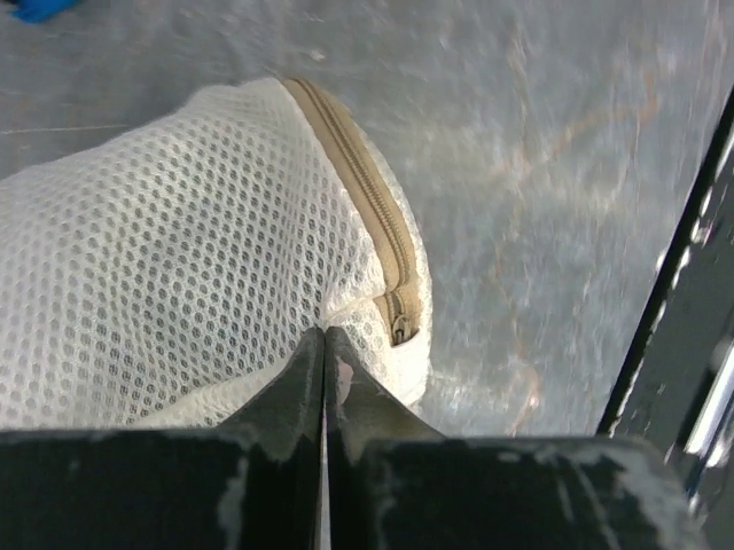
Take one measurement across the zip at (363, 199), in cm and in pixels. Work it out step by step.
Physical span ≈ 9.3 cm
Edges: (316, 86), (418, 329)
Span in pixels = sqrt((418 - 316)^2 + (329 - 86)^2) = 264 px
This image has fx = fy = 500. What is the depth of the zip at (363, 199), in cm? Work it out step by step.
Distance = focal length * physical span / span in pixels = 500 * 9.3 / 264 = 17.6 cm
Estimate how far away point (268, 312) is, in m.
0.164
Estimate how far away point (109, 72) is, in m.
0.270
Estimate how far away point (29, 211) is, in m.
0.175
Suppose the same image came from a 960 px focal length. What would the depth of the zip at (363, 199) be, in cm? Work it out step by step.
Distance = focal length * physical span / span in pixels = 960 * 9.3 / 264 = 33.8 cm
